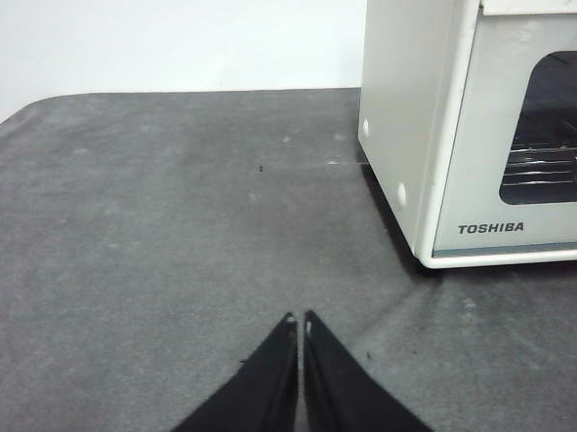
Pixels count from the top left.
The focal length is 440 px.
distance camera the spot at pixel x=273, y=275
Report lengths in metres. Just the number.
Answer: 0.322
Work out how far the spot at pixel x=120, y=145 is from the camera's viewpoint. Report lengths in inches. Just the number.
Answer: 20.8
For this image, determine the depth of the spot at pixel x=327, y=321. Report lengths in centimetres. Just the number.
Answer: 28.2
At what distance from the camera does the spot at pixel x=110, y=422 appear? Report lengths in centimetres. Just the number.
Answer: 22.8
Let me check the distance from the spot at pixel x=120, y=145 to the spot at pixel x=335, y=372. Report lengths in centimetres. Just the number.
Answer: 50.2
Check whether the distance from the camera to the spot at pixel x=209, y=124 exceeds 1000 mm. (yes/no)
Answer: no
